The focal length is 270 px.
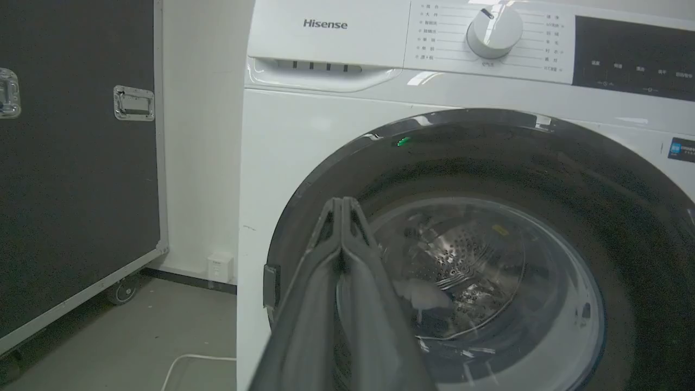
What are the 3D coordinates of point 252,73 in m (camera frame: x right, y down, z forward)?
(-0.122, -0.151, 0.343)

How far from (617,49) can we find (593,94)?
0.199 ft

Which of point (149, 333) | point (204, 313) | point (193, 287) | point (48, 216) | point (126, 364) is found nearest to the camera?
point (48, 216)

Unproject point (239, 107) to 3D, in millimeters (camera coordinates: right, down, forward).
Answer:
(-367, -284, 916)

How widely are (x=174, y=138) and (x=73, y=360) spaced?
0.744m

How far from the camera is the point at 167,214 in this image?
1048 mm

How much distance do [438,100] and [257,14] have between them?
9.91 inches

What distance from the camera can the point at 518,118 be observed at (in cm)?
25.8

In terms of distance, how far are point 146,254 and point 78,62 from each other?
0.667 metres

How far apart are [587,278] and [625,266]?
4.1 cm

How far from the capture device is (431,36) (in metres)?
0.314

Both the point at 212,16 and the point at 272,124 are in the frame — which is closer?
the point at 272,124

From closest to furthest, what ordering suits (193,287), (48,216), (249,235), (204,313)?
(249,235) < (48,216) < (204,313) < (193,287)

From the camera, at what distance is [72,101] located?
63.5 cm

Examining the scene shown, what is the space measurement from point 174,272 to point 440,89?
1.240 metres

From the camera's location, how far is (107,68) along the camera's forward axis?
0.712m

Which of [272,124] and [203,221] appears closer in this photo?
[272,124]

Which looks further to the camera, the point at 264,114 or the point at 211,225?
the point at 211,225

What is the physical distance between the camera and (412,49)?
0.318 metres

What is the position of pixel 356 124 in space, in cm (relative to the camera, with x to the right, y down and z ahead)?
(1.4, -8.3, 33.8)

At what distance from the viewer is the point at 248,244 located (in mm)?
382

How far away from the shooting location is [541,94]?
0.306 metres

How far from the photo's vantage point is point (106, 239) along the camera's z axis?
31.44 inches
